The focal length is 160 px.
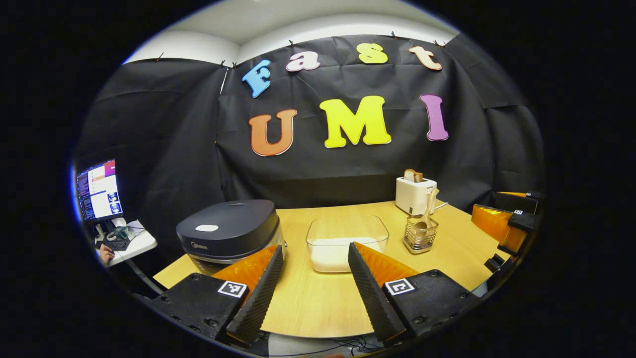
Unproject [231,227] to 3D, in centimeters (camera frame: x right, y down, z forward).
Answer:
(-14.5, 8.9, 22.8)

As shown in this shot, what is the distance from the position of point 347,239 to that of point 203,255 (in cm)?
35.4

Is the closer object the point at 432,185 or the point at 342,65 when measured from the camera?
the point at 432,185

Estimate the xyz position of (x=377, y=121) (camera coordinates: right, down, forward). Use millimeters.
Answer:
(293, -331, 675)

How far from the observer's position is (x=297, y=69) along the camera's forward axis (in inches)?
28.99

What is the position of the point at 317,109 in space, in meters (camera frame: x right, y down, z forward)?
(0.004, -0.434, 0.757)

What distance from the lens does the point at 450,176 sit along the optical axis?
0.601m

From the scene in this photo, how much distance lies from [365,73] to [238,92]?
2.826ft

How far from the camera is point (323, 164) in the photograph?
797 mm

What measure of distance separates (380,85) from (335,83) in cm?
24.0

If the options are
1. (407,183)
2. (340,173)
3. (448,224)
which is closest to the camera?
(448,224)

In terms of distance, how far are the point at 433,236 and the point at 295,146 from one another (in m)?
0.763

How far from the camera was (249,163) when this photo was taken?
0.870 metres

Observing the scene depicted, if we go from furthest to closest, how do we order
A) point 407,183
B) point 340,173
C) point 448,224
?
point 340,173, point 407,183, point 448,224

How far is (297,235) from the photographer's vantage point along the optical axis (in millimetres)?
536

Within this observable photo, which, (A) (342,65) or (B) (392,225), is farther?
(A) (342,65)

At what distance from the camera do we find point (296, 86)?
0.774m

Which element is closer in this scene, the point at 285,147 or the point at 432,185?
the point at 432,185

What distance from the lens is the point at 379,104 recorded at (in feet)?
2.126

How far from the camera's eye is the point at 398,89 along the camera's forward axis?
0.599m

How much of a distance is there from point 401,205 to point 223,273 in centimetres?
72.7

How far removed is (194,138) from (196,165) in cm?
19.9

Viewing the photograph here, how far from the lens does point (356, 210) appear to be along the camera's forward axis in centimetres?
74.7
